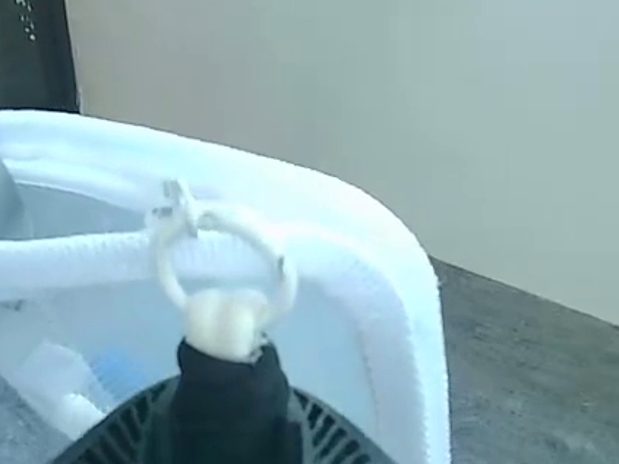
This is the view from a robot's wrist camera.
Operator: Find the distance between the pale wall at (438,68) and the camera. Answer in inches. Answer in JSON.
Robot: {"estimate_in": 17.4}
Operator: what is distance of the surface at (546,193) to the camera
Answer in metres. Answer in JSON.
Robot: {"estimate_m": 0.433}
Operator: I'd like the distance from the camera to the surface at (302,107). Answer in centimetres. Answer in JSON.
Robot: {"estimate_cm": 52.0}
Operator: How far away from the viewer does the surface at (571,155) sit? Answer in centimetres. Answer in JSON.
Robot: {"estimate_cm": 41.5}
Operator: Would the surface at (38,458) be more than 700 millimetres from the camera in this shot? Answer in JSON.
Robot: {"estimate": false}
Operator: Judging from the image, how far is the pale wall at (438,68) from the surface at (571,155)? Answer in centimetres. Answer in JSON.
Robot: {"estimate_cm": 10.0}
